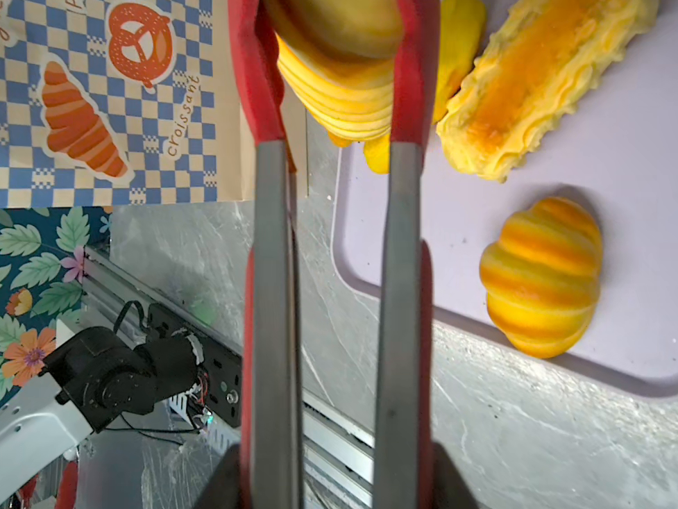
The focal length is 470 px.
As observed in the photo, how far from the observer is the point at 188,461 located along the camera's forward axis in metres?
0.598

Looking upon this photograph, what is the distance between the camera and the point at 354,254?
405 millimetres

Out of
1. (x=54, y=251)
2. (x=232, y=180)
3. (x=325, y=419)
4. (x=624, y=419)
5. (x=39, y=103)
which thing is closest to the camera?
(x=39, y=103)

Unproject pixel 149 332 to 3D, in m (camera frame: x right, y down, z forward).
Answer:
(-0.243, 0.092, 0.612)

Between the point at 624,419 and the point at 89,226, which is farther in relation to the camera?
the point at 89,226

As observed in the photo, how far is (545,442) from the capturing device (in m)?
0.327

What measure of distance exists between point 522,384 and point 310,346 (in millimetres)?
195

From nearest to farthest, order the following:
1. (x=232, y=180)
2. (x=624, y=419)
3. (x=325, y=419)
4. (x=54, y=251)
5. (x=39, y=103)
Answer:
(x=39, y=103) → (x=624, y=419) → (x=232, y=180) → (x=325, y=419) → (x=54, y=251)

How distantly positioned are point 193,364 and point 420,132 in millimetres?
512

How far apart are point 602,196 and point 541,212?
0.122ft

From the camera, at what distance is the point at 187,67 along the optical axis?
336 millimetres

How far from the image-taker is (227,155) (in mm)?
369

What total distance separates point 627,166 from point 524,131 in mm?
64

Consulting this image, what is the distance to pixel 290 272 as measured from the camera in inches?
3.03

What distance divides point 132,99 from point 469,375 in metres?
0.302

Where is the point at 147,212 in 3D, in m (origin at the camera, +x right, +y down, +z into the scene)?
(-0.257, -0.055, 0.624)

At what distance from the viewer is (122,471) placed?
2.341 feet

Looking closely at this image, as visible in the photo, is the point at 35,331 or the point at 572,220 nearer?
the point at 572,220

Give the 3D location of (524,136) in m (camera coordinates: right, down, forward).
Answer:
(0.109, -0.066, 0.269)

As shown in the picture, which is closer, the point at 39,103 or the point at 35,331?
the point at 39,103

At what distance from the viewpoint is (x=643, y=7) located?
0.757 ft

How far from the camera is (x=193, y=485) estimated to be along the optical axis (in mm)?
594

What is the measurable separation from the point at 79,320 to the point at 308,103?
0.773 m
